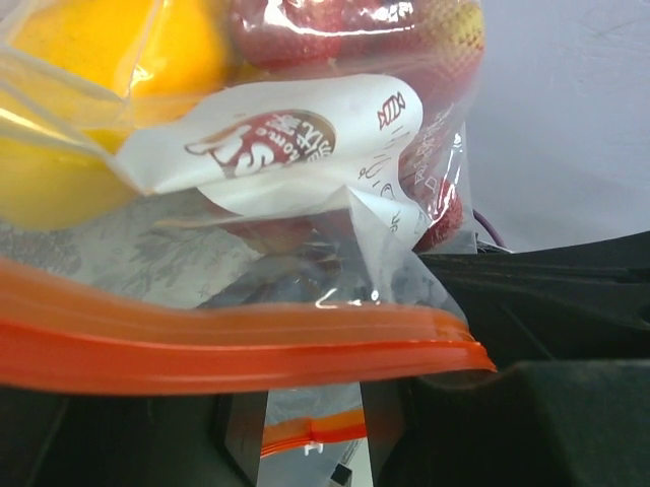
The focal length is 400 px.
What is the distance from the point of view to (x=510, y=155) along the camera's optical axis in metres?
0.561

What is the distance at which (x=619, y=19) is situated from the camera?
44.1 cm

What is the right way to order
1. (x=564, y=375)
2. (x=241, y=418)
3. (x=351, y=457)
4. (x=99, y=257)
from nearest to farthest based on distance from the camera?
(x=564, y=375) < (x=241, y=418) < (x=99, y=257) < (x=351, y=457)

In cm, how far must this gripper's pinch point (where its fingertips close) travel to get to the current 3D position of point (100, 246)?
10.1

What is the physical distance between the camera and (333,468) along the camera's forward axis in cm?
66.1

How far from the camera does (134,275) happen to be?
19.8cm

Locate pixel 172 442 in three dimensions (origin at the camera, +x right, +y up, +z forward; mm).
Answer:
(-19, -26, 53)

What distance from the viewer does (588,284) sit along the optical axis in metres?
0.134

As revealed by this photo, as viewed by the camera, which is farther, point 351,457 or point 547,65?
point 351,457

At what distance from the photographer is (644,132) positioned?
0.473 metres

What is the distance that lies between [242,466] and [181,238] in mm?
156

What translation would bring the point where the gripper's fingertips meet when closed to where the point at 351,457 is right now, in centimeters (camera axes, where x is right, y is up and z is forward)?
(6.4, -35.9, 56.1)

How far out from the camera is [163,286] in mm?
216

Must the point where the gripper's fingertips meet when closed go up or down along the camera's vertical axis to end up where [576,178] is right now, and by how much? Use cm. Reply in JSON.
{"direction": "up", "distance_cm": 11.1}

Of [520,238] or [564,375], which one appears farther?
[520,238]

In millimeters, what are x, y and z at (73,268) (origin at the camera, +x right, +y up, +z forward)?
(-104, -9, 168)

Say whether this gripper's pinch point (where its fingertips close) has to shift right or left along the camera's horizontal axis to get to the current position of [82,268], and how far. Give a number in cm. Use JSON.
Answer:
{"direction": "left", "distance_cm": 10.1}

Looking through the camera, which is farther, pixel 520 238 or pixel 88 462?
pixel 520 238

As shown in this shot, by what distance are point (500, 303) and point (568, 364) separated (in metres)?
0.119

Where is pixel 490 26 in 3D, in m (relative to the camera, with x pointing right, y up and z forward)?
(0.220, 0.281, 0.502)

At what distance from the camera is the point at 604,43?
455mm

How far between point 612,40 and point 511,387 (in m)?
0.582

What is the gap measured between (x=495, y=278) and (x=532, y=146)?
483mm

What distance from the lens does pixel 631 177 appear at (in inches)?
19.62

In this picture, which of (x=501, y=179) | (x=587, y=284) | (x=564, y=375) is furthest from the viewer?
(x=501, y=179)

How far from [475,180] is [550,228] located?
12.8 centimetres
